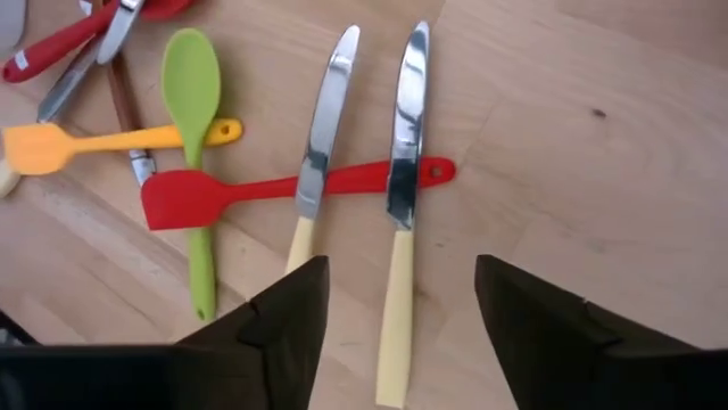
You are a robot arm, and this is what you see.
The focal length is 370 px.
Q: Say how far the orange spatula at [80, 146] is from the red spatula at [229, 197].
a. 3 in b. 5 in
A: b. 5 in
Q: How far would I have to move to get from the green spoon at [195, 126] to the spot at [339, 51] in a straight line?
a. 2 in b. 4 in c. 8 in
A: b. 4 in
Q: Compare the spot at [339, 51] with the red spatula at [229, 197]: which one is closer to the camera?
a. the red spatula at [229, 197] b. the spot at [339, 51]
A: b. the spot at [339, 51]
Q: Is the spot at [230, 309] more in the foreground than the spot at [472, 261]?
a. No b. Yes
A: a. No
